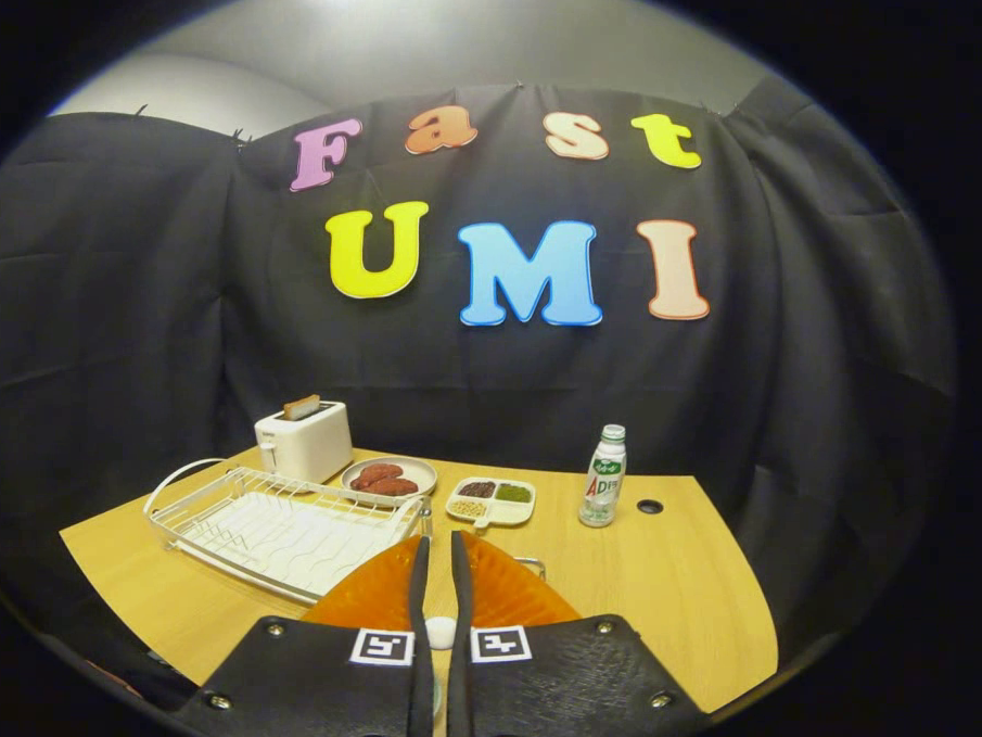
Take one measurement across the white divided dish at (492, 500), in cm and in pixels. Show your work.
Actual size ≈ 16.1 cm
Edge pixels: (447, 503), (535, 503)
Size in pixels = 535 - 447 = 88 px
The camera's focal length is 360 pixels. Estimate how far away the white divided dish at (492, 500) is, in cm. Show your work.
Depth = focal length · actual size / size in pixels = 360 · 16.1 / 88 = 65.9 cm
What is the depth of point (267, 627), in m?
0.060
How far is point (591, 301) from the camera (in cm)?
76.1
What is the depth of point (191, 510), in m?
0.521
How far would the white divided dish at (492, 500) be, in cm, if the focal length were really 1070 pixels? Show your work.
Depth = focal length · actual size / size in pixels = 1070 · 16.1 / 88 = 195.8 cm
